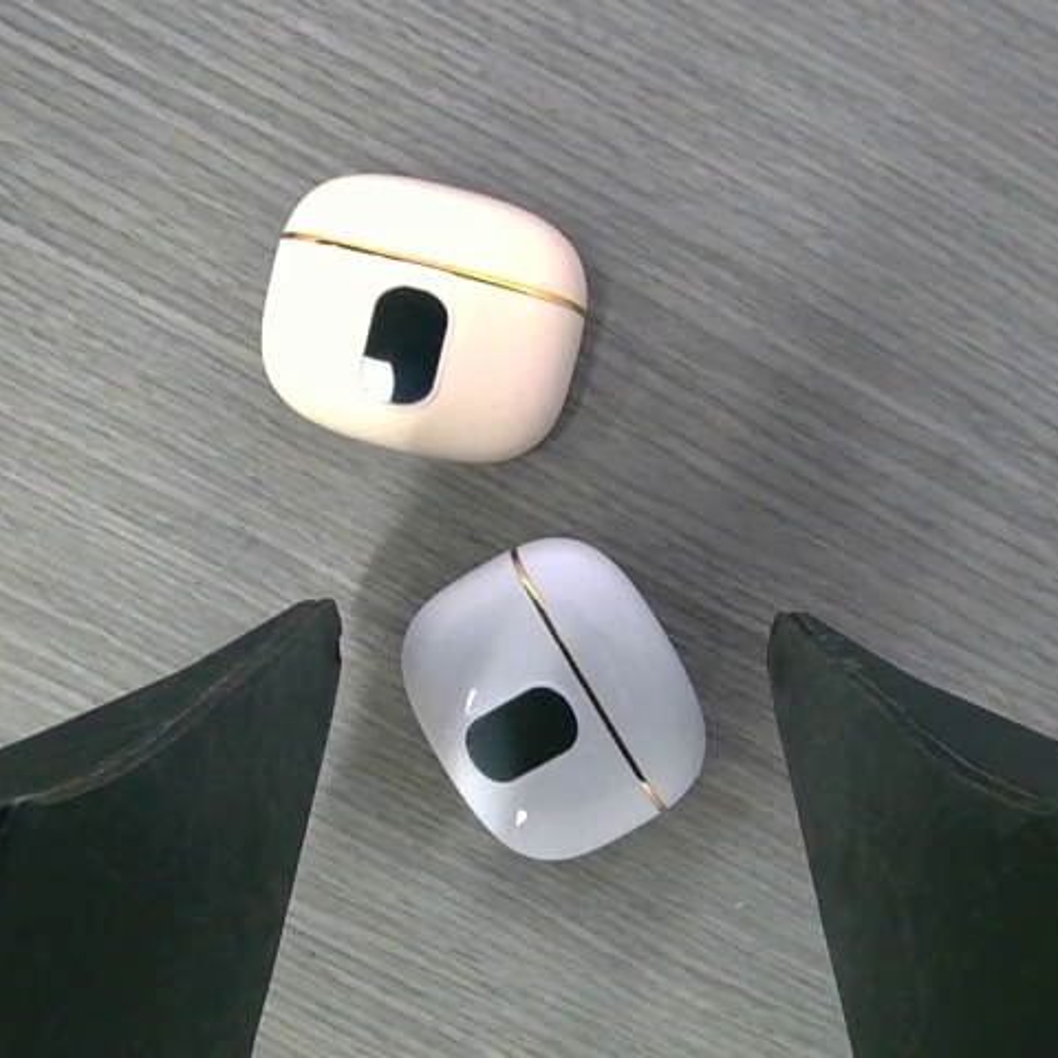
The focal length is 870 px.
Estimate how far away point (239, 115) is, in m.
0.160
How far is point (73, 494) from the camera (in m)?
0.164
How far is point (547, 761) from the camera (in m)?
0.143
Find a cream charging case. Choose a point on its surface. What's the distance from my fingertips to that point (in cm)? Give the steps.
Where the fingertips would meet: at (549, 632), depth ≈ 14.9 cm
Cream charging case: at (426, 303), depth ≈ 13.8 cm
Forward = object depth - fingertip depth = 13.8 - 14.9 = -1.1 cm
Right of the fingertips ≈ -1.9 cm
Down from the fingertips ≈ -5.4 cm
Total distance = √(forward² + right² + down²) = √((-1.1)² + (-1.9)² + (-5.4)²) = 5.8 cm
